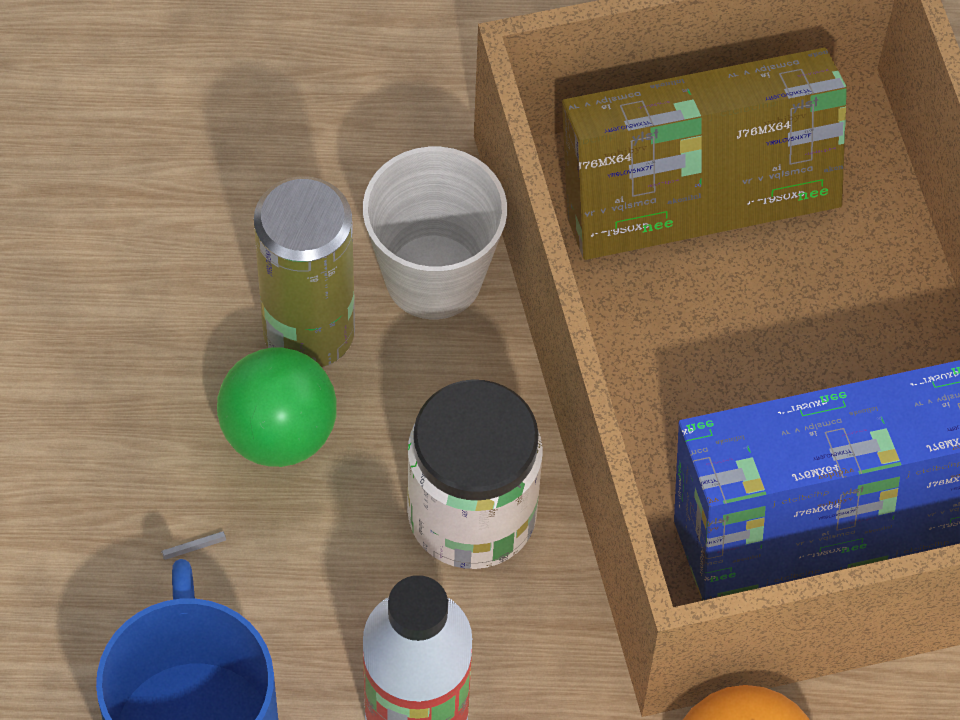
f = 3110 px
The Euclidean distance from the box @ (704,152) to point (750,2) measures 0.09 metres.
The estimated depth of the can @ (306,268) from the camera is 1.67 metres.
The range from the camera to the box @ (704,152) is 1.77 metres.
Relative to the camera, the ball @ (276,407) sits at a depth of 1.70 metres.
